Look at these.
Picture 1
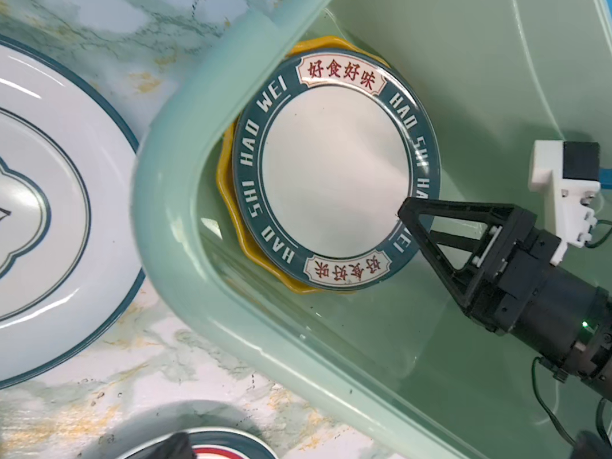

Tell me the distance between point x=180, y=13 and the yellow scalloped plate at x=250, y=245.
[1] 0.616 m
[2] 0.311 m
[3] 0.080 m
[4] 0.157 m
[4]
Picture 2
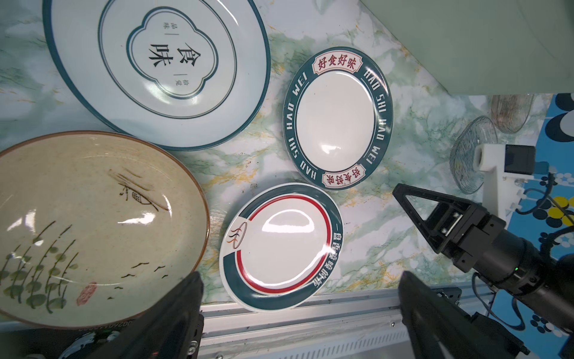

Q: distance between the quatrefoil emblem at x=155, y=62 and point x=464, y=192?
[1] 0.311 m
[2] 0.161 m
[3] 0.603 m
[3]
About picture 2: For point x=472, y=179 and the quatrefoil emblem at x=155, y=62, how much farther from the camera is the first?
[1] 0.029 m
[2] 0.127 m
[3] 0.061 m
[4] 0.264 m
[4]
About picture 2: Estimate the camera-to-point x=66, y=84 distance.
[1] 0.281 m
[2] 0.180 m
[2]
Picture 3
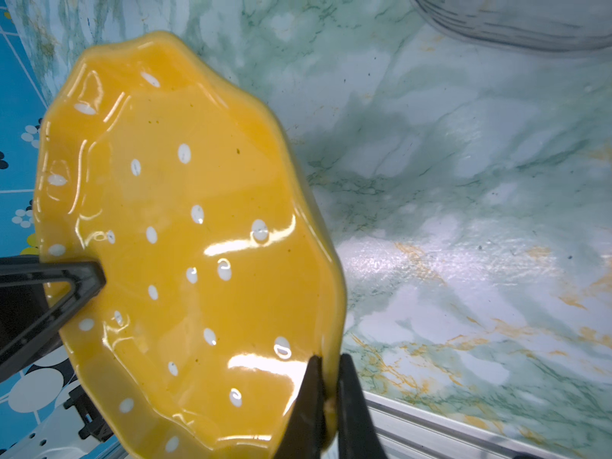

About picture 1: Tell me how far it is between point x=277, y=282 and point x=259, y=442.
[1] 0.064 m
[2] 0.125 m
[2]
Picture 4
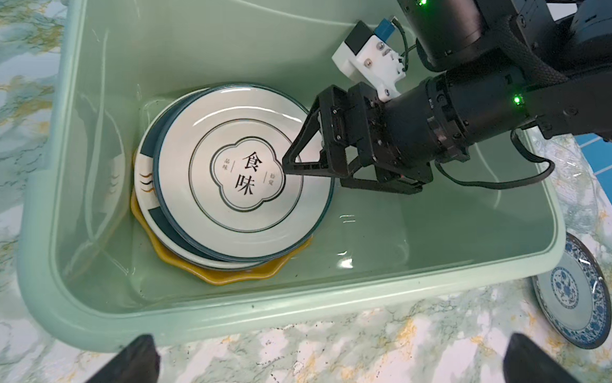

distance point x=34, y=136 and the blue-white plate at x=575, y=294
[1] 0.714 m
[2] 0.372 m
[1]
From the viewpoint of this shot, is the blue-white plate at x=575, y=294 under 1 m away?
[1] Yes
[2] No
[1]
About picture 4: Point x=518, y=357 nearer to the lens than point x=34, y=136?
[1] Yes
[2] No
[1]
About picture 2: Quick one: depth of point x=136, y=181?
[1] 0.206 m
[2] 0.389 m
[1]
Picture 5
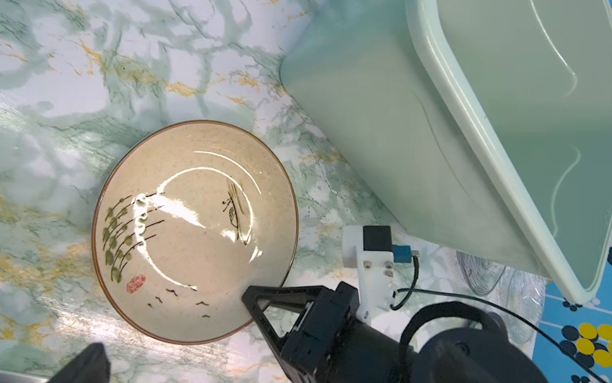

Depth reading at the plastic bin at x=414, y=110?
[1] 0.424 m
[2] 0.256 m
[2]
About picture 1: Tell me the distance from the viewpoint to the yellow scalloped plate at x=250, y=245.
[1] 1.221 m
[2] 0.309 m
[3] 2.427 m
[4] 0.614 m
[2]
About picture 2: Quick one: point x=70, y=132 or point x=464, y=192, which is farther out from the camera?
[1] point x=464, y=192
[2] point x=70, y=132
[1]
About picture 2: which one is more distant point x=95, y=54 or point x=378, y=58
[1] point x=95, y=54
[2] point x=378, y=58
[2]
